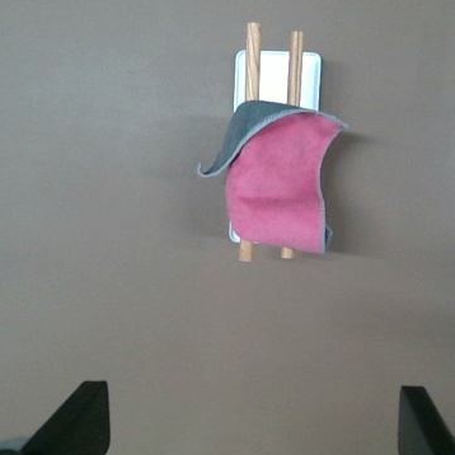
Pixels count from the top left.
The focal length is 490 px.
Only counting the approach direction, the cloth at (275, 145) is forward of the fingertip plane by 357 millimetres.
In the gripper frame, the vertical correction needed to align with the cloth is 112 millimetres up.
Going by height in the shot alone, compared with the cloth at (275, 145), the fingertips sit lower.
